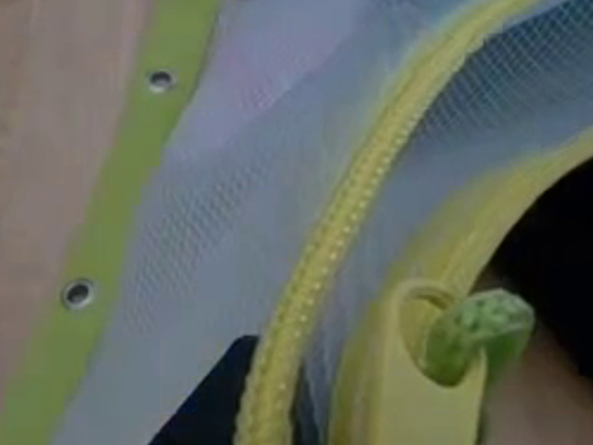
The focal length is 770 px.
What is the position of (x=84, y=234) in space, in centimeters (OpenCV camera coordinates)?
(-8.8, 0.5, 31.3)

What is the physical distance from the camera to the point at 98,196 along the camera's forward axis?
0.321 m

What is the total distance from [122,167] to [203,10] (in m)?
0.094

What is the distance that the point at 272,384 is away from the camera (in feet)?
0.280

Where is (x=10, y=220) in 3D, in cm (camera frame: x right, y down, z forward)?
(-11.9, -0.1, 31.0)

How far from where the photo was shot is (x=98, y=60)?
350 mm

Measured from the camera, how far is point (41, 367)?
28.6 cm

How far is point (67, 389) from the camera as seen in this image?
28.4cm

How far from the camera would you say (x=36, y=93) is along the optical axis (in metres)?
0.337

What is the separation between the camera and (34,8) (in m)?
0.356

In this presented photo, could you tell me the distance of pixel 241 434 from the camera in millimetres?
73

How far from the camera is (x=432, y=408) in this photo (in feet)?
0.249

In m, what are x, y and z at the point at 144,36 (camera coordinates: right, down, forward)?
(-0.072, -0.087, 0.360)
